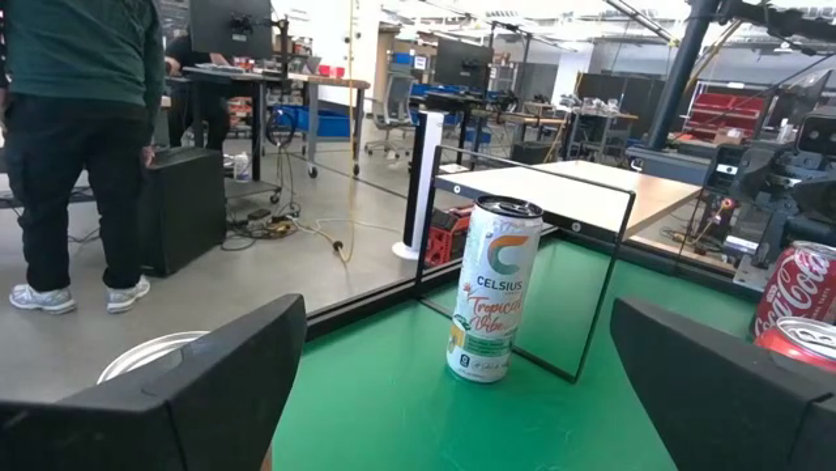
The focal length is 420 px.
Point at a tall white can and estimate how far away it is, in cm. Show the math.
Pixel: (490, 288)
Edges: (459, 282), (525, 296)
Apparent size = sqrt((525 - 459)^2 + (296 - 282)^2) = 67 px
Physical size: about 5.5 cm
Distance from the camera = focal length * physical size / apparent size = 420 * 5.5 / 67 = 34.5 cm
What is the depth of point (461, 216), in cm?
247.7
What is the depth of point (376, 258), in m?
2.505
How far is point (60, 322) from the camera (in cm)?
161.7
